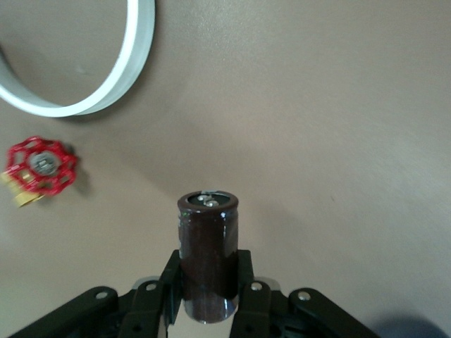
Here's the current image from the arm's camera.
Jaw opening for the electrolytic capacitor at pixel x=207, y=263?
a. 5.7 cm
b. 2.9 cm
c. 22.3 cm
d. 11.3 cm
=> b
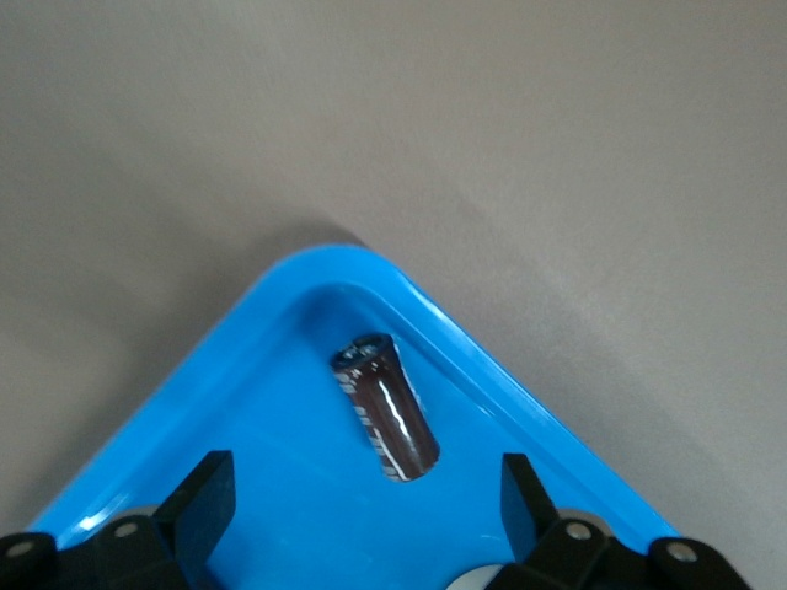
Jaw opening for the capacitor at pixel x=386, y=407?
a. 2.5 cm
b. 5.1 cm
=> a
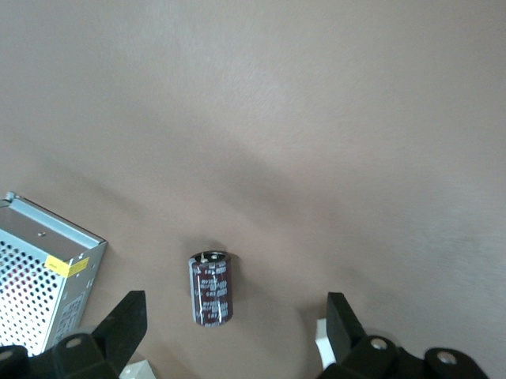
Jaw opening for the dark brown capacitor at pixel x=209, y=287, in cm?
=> 2.8 cm.
